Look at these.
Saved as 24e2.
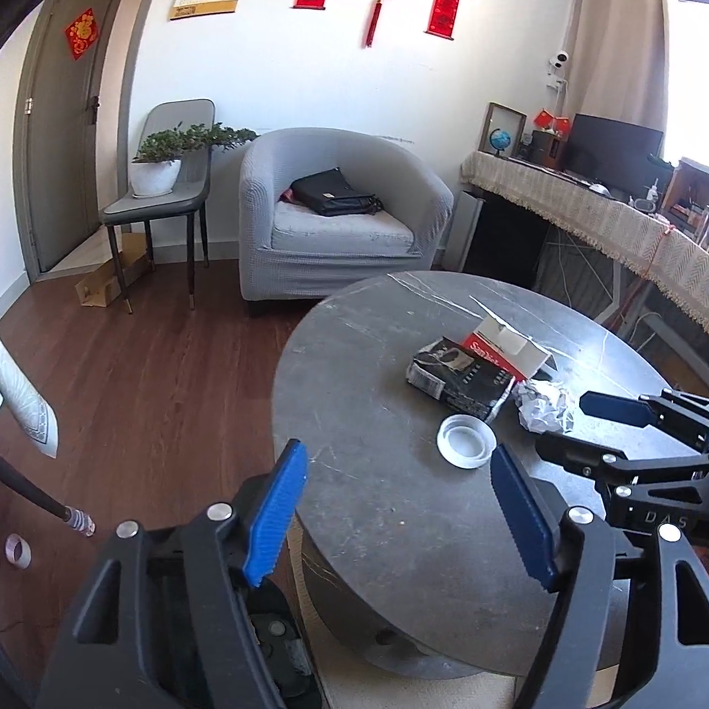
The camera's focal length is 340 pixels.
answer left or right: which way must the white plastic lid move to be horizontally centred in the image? left
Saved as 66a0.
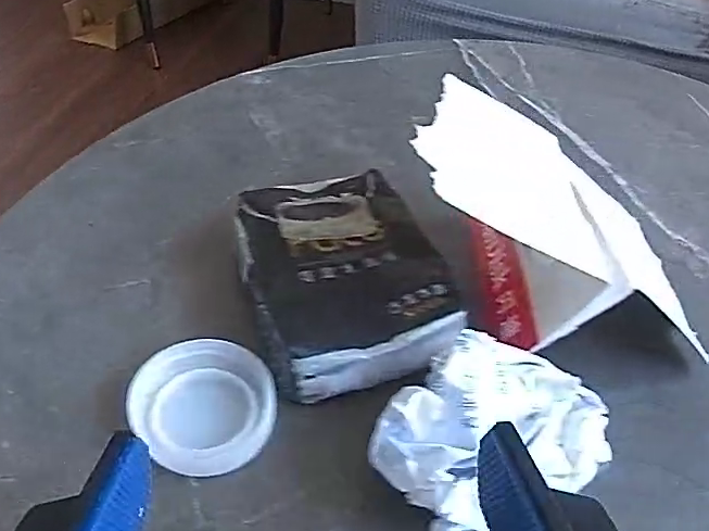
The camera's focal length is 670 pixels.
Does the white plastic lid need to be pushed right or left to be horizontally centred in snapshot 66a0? right
